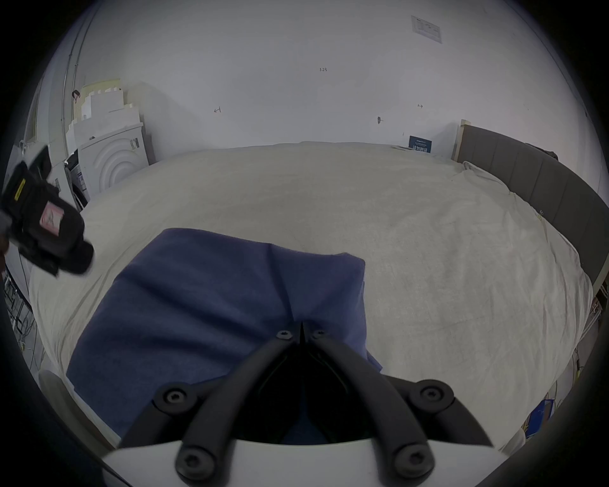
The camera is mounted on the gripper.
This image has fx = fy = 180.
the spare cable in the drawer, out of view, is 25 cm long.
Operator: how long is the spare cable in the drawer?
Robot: the spare cable is 25 cm long.
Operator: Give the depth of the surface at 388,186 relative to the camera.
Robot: 354 millimeters.
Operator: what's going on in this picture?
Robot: a black gripper is held over a folded piece of fabric lying on a large covered surface, with a plain wall behind it.
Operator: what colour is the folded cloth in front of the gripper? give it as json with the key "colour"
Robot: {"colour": "blue"}
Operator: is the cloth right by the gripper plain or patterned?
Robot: plain, with some creases
